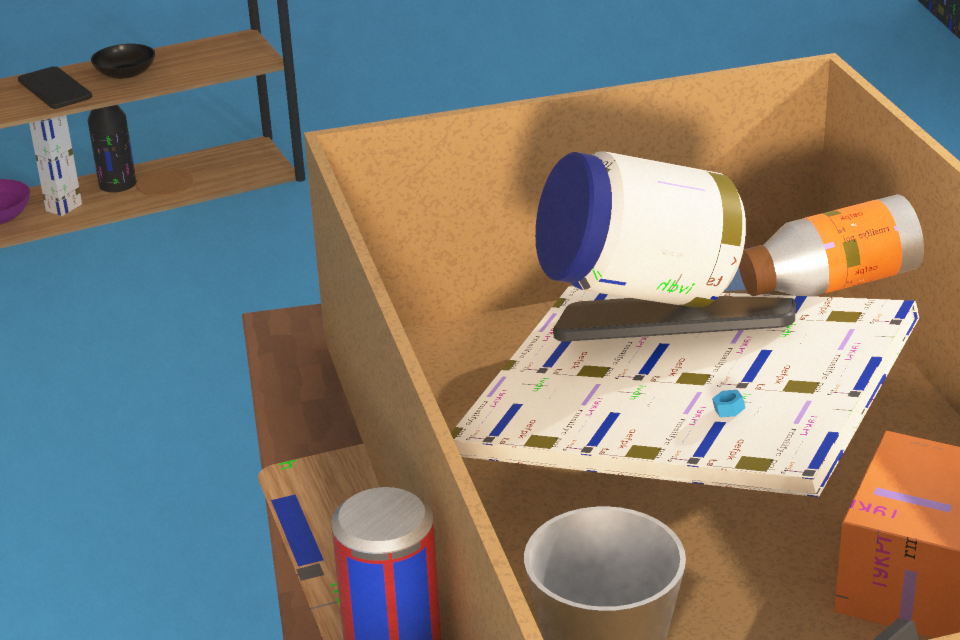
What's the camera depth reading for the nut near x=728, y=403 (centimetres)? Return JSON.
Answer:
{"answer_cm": 100.5}
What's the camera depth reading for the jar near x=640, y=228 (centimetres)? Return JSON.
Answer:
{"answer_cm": 103.2}
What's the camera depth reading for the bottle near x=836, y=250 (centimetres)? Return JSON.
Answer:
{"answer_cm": 107.5}
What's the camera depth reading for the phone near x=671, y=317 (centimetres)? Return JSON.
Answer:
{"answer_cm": 108.4}
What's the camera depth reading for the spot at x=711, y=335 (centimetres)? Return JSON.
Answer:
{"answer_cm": 108.7}
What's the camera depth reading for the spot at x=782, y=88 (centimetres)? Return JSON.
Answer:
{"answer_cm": 128.6}
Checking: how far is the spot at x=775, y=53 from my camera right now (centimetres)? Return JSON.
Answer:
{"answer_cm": 329.5}
